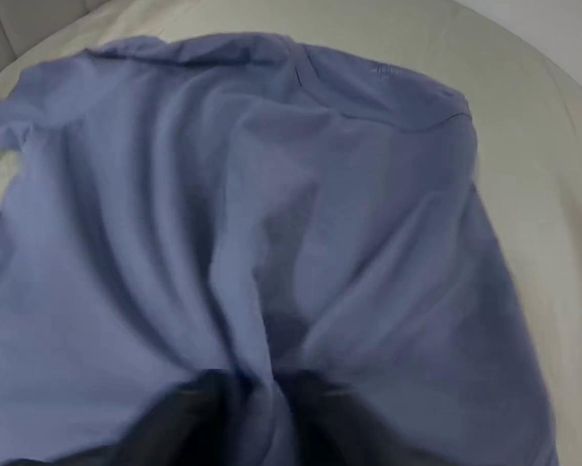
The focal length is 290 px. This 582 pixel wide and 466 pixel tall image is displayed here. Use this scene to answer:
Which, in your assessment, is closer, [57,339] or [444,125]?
[57,339]

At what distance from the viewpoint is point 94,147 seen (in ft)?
0.547

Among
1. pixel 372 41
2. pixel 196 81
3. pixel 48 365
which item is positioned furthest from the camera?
pixel 372 41

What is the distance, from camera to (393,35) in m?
0.304

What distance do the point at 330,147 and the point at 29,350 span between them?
243 mm

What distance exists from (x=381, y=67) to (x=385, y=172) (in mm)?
104

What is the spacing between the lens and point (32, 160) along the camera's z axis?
0.153 m

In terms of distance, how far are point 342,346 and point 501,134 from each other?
10.09 inches

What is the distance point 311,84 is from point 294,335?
185 millimetres

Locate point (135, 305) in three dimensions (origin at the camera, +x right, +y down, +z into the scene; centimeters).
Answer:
(-8.6, 4.0, 14.2)

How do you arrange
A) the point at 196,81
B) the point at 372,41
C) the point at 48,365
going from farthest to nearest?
the point at 372,41 > the point at 196,81 > the point at 48,365

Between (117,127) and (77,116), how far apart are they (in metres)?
0.053

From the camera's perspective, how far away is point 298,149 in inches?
7.05

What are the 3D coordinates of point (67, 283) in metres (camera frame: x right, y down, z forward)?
(-0.134, 0.029, 0.138)

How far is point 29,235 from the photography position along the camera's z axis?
14.3 centimetres

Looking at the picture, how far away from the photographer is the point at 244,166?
0.530 feet

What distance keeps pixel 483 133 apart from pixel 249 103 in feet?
0.690

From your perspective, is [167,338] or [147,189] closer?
[167,338]

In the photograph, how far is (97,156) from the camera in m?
0.164

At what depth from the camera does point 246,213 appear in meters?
0.150

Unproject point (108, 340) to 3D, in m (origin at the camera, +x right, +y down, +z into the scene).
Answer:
(-0.102, 0.060, 0.133)

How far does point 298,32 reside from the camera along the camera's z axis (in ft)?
0.883

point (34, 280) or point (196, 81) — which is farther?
point (196, 81)
